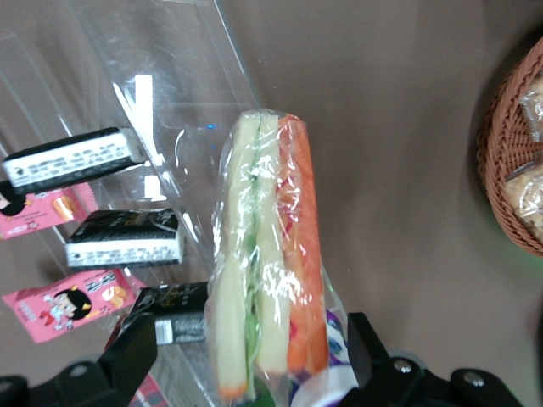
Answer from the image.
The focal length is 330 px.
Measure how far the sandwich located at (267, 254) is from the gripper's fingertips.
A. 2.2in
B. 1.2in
B.
